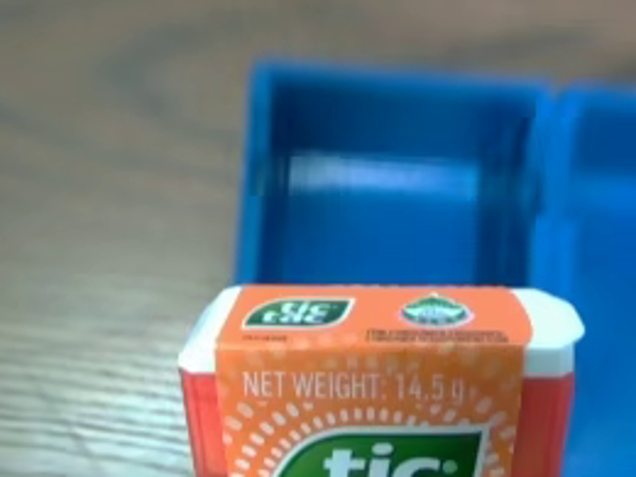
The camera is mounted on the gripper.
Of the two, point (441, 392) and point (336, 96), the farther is point (336, 96).
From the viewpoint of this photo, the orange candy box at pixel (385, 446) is 69 millimeters away.
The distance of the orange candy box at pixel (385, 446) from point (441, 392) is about 7 millimeters.
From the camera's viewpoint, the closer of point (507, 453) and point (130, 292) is point (507, 453).
